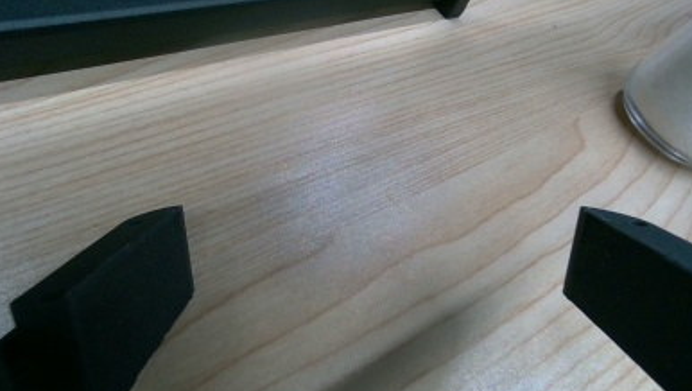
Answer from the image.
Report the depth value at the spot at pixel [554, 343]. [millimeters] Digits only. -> 127
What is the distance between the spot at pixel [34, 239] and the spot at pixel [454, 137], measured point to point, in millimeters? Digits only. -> 150
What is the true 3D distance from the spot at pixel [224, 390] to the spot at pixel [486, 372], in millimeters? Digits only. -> 75
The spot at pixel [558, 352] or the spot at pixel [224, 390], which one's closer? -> spot at pixel [224, 390]
